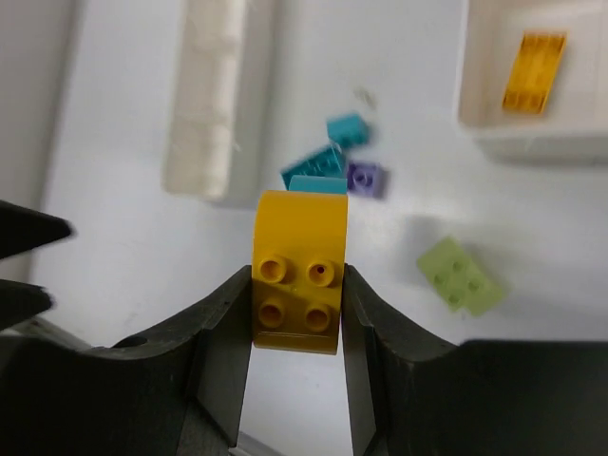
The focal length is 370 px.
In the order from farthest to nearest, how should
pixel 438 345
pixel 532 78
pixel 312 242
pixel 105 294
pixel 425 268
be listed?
1. pixel 105 294
2. pixel 532 78
3. pixel 425 268
4. pixel 312 242
5. pixel 438 345

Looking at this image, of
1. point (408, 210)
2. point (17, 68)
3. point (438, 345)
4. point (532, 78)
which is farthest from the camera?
point (17, 68)

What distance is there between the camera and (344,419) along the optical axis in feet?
1.196

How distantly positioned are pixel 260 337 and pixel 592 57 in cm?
33.7

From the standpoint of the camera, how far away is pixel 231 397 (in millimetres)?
101

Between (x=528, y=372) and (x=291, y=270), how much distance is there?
9.7cm

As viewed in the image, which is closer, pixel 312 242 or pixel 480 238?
pixel 312 242

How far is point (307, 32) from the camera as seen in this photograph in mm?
417

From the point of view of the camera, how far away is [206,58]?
0.457m

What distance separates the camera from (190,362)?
2.77 inches

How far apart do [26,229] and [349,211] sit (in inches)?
10.51

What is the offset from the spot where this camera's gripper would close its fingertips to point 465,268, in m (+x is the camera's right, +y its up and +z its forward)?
(0.111, -0.010, 0.105)

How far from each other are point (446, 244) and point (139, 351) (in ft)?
0.788

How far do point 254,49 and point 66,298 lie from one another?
18.95 inches

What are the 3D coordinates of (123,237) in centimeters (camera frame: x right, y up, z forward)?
(-27.1, -1.7, 53.1)

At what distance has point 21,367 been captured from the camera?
0.111ft

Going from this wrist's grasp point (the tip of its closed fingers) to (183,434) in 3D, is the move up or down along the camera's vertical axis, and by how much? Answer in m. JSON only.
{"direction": "down", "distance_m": 0.021}

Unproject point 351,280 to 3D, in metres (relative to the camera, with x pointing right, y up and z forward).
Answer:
(0.013, -0.018, 0.123)

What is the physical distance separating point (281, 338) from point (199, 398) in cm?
5.9

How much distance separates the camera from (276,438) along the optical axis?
1.299 feet

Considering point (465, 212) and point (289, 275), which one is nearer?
point (289, 275)

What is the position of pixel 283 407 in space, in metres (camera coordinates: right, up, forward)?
(-0.031, -0.194, 0.395)

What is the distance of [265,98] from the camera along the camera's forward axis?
0.434 meters

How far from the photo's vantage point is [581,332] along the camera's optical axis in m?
0.284

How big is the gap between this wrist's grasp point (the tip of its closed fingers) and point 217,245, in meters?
0.323

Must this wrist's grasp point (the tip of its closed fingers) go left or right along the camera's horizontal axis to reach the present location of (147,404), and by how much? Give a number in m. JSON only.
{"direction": "left", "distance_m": 0.019}
